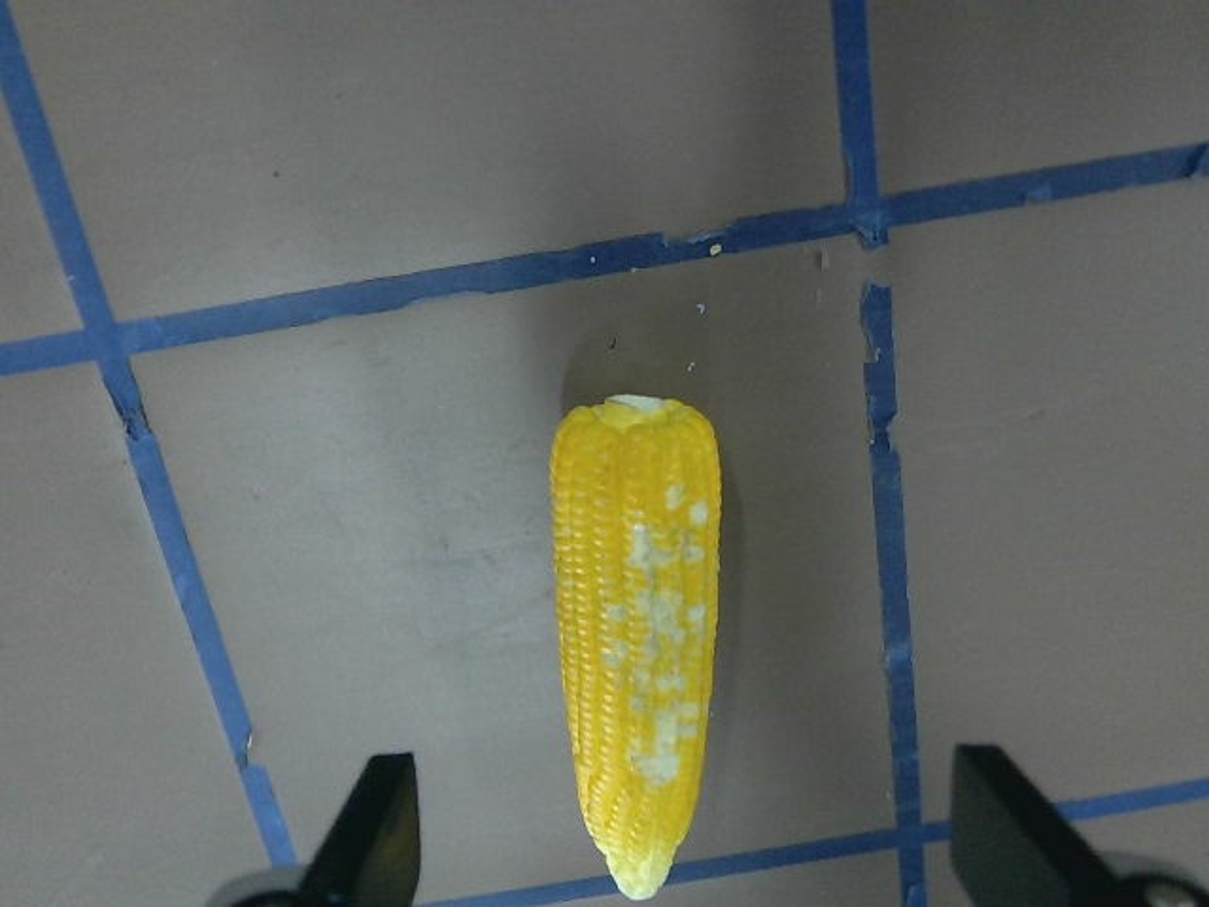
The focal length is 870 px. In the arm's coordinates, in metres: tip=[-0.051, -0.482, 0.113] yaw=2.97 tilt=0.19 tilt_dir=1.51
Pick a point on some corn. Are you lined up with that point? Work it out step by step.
Corn: pixel (637, 626)
Where the gripper would land: (650, 591)
Gap right in the picture ≈ -0.003 m
Gap up in the picture ≈ -0.010 m
Picture right, in the arm's axes = (cos(yaw), sin(yaw)) = (cos(2.97), sin(2.97)) = (-0.985, 0.171)
Picture up, in the arm's axes = (-sin(yaw), cos(yaw)) = (-0.171, -0.985)
Move = gap right × picture right + gap up × picture up = -0.003 × (-0.985, 0.171) + (-0.010) × (-0.171, -0.985) = (0.005, 0.009) m
Target = tip + move = (-0.051, -0.482) + (0.005, 0.009) = (-0.046, -0.473) m
Length of the move = √(0.005² + 0.009²) = 0.010 m
Lined up (within 0.02 m)? 0.010 < 0.02, so yes
